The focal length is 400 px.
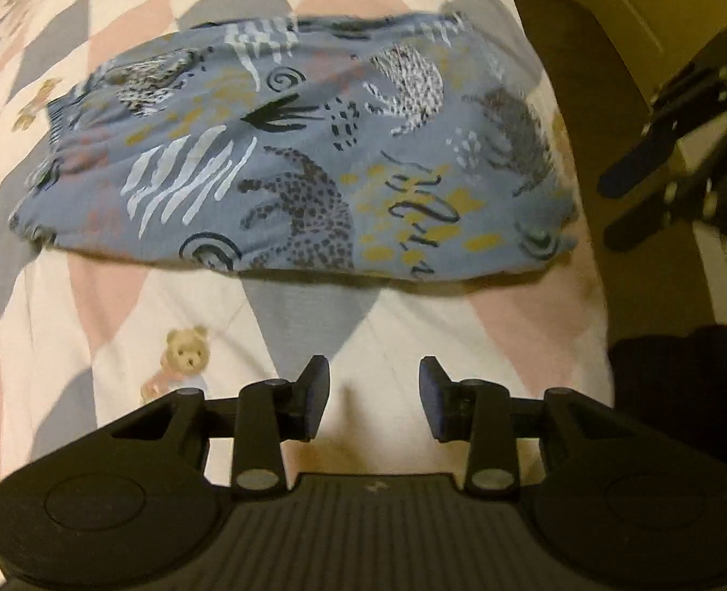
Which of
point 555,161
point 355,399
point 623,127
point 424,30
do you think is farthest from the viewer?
point 623,127

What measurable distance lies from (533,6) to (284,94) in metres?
2.047

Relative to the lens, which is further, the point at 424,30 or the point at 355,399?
the point at 424,30

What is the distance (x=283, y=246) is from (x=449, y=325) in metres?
0.099

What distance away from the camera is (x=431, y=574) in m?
0.042

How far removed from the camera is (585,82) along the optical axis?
129.6 centimetres

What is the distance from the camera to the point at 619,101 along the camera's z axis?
4.175 ft

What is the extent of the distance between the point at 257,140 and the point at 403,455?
0.202 metres

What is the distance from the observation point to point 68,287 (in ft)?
0.707

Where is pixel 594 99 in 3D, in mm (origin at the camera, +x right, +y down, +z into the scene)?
(940, -780, 1261)

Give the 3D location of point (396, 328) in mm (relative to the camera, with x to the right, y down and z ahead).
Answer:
(18, 18, 212)

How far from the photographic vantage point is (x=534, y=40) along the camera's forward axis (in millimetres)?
1372

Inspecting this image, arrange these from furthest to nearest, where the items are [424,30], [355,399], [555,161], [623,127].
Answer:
1. [623,127]
2. [424,30]
3. [555,161]
4. [355,399]

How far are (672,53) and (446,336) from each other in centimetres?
170.9

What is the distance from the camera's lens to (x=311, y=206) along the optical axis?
0.725 feet

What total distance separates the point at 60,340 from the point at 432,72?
0.336 m

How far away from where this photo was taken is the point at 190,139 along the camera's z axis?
0.221 m

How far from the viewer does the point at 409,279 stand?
210 millimetres

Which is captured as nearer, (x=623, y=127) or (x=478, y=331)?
(x=478, y=331)

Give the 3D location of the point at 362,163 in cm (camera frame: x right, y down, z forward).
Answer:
(-0.1, -8.1, 23.4)

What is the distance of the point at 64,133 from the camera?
23.5cm

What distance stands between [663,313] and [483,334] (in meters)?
1.208
